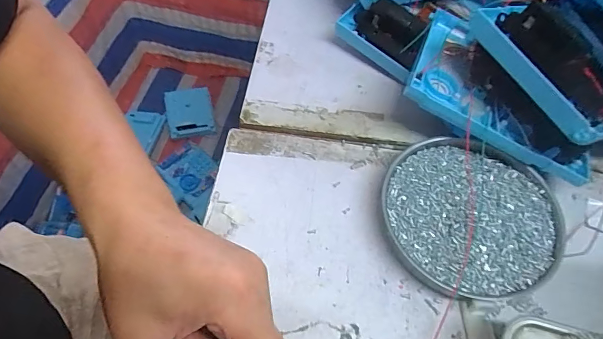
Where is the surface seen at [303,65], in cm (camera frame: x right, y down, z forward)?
(0.2, -10.8, 41.4)

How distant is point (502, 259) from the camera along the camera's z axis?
29.8cm

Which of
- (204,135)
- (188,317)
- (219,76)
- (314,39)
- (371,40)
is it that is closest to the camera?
(188,317)

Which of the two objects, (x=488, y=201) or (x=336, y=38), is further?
(x=336, y=38)

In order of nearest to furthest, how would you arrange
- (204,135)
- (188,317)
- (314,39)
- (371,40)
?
(188,317), (371,40), (314,39), (204,135)

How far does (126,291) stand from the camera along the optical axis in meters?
0.193

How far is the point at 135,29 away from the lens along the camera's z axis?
121.9 centimetres

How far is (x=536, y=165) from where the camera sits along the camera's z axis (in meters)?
0.327

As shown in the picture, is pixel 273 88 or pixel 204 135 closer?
pixel 273 88

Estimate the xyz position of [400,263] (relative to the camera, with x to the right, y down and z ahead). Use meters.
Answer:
(0.077, 0.073, 0.309)

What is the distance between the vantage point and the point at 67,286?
0.363 m

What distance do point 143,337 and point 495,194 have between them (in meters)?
0.280

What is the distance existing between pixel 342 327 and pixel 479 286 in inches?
4.06

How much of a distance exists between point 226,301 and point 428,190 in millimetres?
206

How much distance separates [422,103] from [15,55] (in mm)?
294

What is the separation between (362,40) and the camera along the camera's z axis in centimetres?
39.7

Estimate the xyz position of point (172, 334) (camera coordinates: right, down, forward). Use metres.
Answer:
(-0.062, 0.079, 0.192)

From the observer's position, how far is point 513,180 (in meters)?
0.333

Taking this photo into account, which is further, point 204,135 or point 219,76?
point 219,76

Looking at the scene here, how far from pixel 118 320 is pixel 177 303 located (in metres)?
0.030

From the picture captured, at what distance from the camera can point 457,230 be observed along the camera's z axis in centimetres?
32.0

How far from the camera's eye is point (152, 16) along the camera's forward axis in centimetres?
116.7

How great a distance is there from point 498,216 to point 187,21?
1068 millimetres
